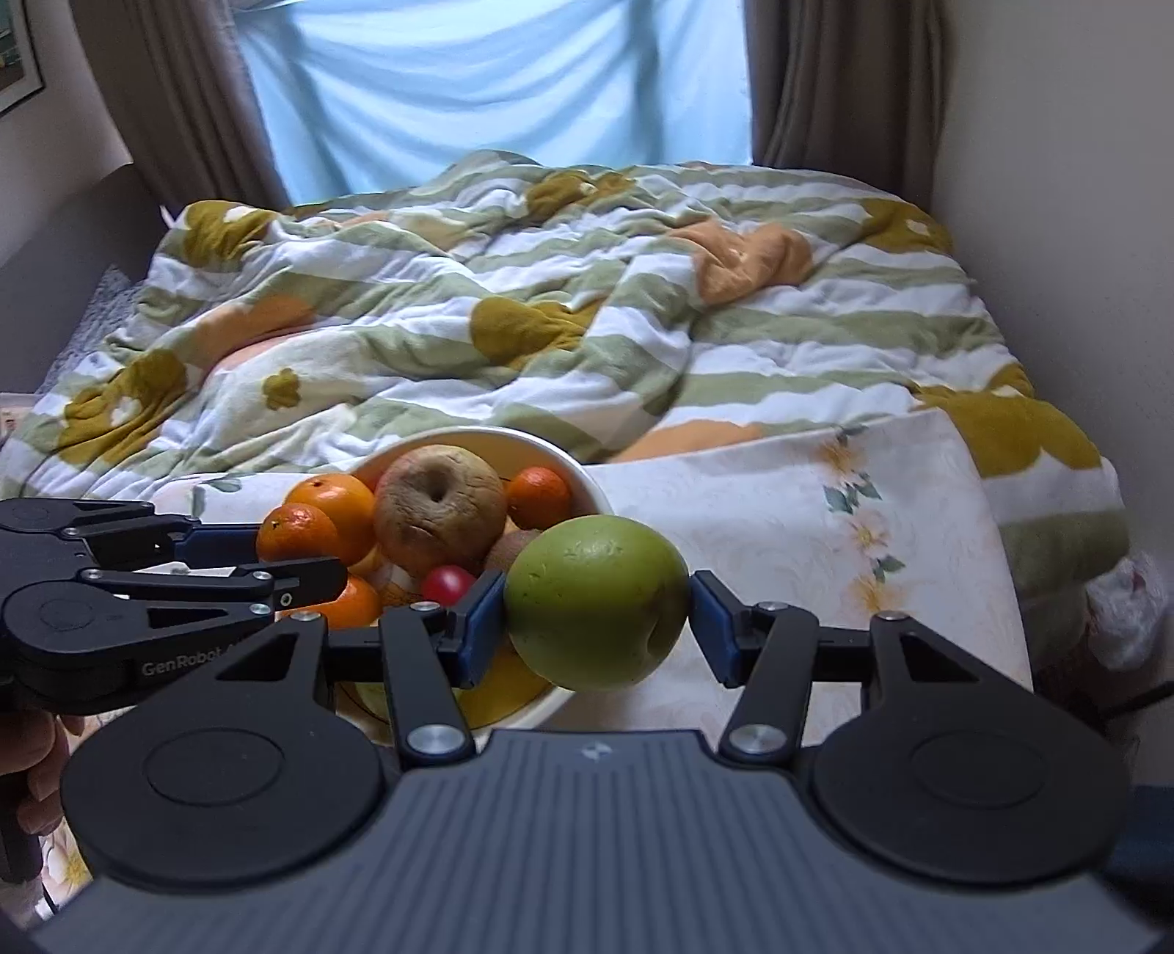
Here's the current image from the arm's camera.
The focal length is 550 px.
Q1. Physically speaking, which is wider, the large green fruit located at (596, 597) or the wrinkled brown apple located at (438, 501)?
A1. The wrinkled brown apple

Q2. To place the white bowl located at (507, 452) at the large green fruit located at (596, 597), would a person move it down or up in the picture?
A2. Down

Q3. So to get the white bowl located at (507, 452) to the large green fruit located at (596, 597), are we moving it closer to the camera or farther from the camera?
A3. Closer

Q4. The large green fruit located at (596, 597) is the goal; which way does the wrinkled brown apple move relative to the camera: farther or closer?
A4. Closer

